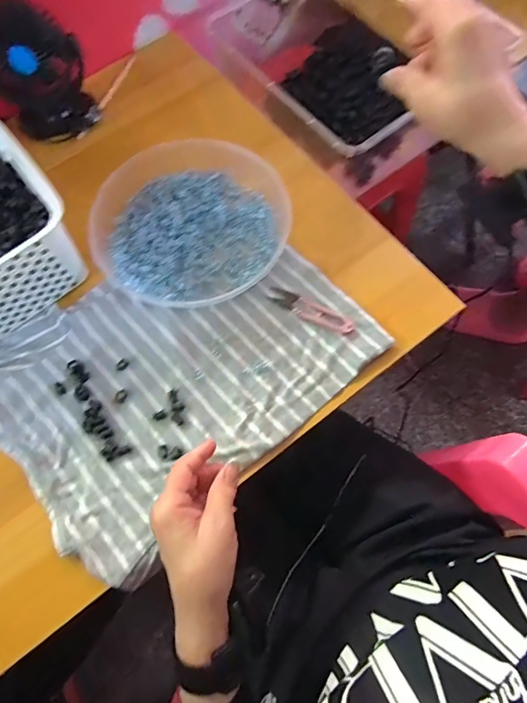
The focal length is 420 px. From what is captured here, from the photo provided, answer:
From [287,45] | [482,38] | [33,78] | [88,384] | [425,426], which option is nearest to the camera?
[482,38]

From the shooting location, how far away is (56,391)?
1.453ft

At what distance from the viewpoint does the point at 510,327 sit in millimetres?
1002

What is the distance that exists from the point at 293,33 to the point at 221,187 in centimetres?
46.0

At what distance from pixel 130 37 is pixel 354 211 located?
0.435 meters

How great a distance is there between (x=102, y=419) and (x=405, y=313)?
1.262ft

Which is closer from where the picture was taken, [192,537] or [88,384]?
[192,537]

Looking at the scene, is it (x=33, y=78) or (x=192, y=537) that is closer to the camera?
(x=192, y=537)

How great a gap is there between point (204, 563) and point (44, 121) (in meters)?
0.592

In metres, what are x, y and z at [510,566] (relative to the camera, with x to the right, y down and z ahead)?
(0.164, 0.143, 0.284)

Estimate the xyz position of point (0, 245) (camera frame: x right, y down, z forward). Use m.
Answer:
(-0.284, -0.114, 0.439)

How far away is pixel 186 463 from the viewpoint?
14.16 inches

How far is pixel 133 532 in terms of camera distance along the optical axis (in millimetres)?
400

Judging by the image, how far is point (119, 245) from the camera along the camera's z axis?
1.599 feet

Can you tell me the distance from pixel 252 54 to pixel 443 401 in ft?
2.707

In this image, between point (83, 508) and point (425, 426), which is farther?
point (425, 426)

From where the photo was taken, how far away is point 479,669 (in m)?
0.246

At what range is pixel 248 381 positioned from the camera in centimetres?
45.3

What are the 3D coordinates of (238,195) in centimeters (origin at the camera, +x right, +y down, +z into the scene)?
(-3.2, -19.5, 52.3)

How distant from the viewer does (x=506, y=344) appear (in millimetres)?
1027

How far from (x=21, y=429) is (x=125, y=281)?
0.639 ft

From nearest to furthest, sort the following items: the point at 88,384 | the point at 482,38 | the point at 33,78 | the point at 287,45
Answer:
1. the point at 482,38
2. the point at 88,384
3. the point at 33,78
4. the point at 287,45

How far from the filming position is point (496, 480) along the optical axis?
493 millimetres
